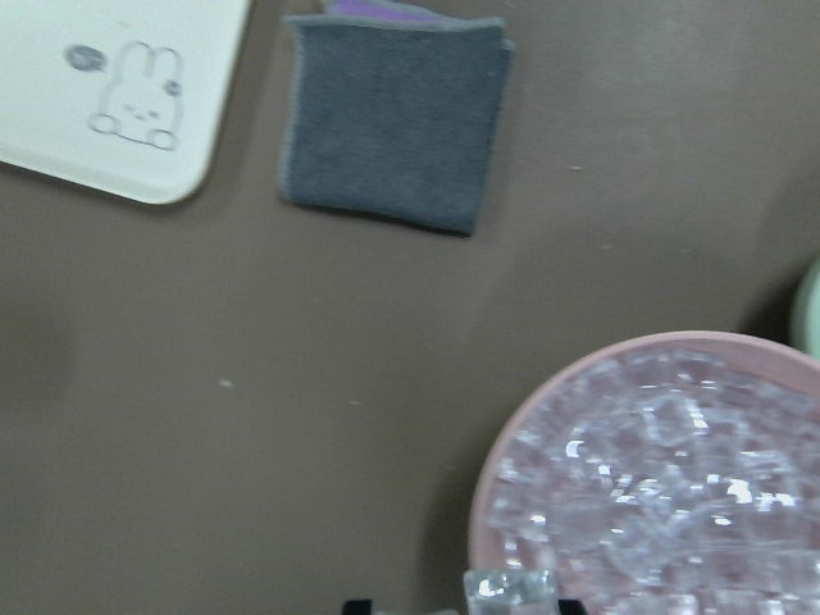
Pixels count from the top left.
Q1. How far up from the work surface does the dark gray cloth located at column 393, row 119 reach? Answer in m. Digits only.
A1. 0.015

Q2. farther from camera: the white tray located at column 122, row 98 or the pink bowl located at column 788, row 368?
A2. white tray

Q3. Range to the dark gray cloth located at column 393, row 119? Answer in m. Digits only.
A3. 0.357

